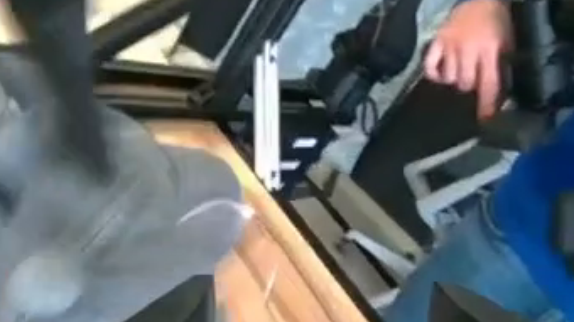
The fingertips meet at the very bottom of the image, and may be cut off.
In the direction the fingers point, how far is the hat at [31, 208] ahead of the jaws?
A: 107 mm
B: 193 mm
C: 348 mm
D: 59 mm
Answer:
B
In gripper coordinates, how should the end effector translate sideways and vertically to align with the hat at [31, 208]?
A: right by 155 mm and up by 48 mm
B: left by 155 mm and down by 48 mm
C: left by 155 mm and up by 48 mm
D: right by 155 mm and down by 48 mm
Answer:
B
